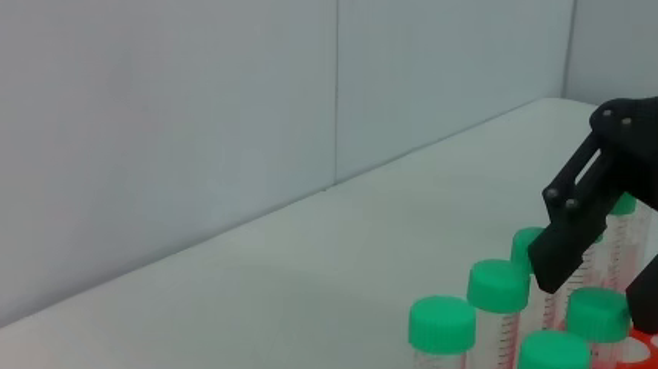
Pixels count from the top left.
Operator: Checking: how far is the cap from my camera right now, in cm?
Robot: About 30.0 cm.
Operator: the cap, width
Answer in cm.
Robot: About 2.0 cm.
